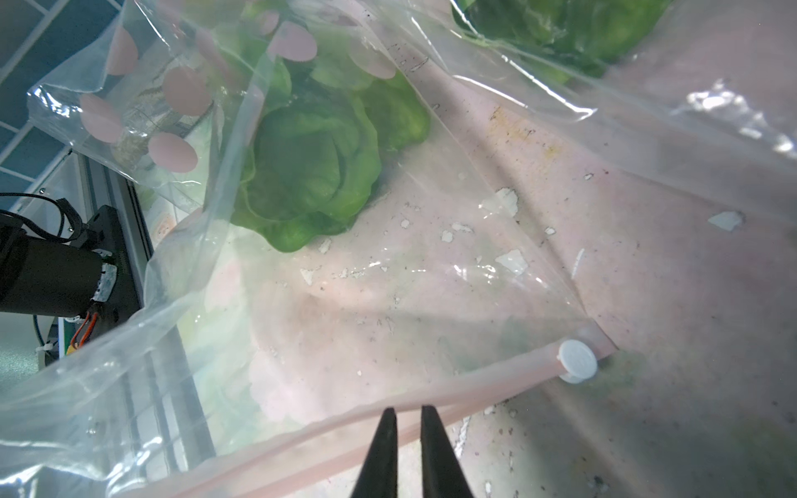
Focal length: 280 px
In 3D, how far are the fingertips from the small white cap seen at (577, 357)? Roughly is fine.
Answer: Approximately 8 centimeters
